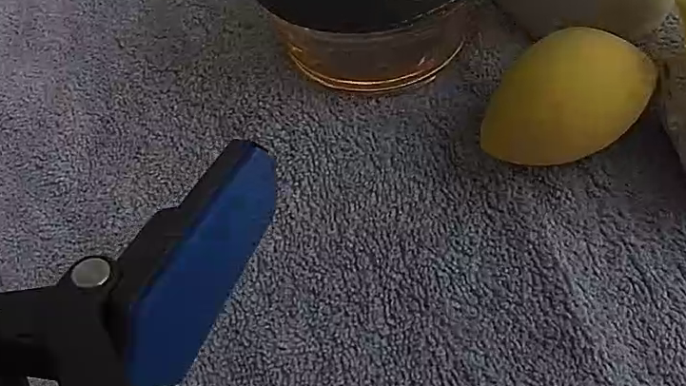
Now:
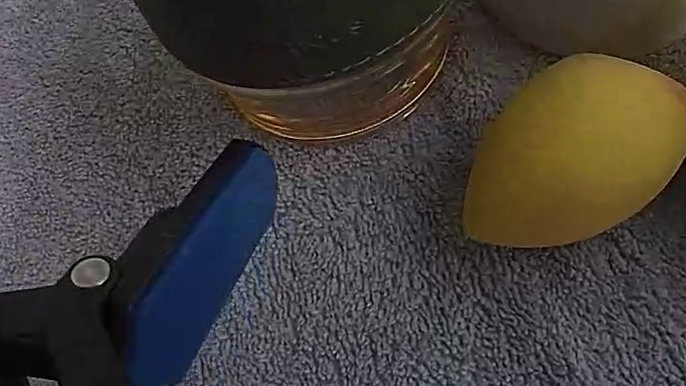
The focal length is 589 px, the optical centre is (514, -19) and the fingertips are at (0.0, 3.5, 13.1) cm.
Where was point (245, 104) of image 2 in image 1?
[312, 58]
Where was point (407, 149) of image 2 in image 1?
[433, 101]
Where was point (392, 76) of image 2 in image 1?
[429, 41]
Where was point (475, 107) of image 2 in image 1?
[486, 73]
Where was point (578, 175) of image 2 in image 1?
[564, 115]
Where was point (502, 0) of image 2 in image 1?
out of view
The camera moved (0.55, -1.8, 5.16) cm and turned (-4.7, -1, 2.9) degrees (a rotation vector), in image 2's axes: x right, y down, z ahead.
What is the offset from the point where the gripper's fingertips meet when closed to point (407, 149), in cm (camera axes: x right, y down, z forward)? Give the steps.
Match in image 1: (433, 101)
Lens distortion: small
With the camera's turn undone = (433, 101) rotated by (4.7, 1, -2.9) degrees = (449, 55)
Disparity in y = 55 - 149 = -94 px
Pixels from centre = 55 - (-19) = 74 px
Depth = (focal length × move down - pixels from centre × move ahead) / disparity = (589 × (-1.8) - 74 × 5.16) / (-94) = (-1060.2 - 381.84) / (-94) = -1442.04 / (-94) = 15.3 cm
Right of the camera ≈ -2.9 cm
Down from the camera ≈ 4.6 cm
Offset = (right, down, depth) - fingertips = (-2.9, 4.6, 15.3) - (0.0, 3.5, 13.1) = (-2.9, 1.1, 2.2) cm
Is that point where the fingertips would close? no
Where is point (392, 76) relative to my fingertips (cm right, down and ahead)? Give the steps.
Match in image 1: (429, 41)
Lens distortion: small
With the camera's turn undone = (429, 41) rotated by (4.7, 1, -2.9) degrees = (442, -4)
Disparity in y = -4 - 76 = -80 px
Pixels from centre = -4 - (-19) = 15 px
Depth = (focal length × move down - pixels from centre × move ahead) / disparity = (589 × (-1.8) - 15 × 5.16) / (-80) = (-1060.2 - 77.4) / (-80) = -1137.6 / (-80) = 14.2 cm
Right of the camera = (x - centre x) × depth / focal length = (392 - 514) × 14.2 / 589 = -2.9 cm
Down from the camera = (y - centre y) × depth / focal length = (76 - (-19)) × 14.2 / 589 = 2.3 cm
Offset = (right, down, depth) - fingertips = (-2.9, 2.3, 14.2) - (0.0, 3.5, 13.1) = (-2.9, -1.2, 1.1) cm
Is that point where the fingertips would close? maybe
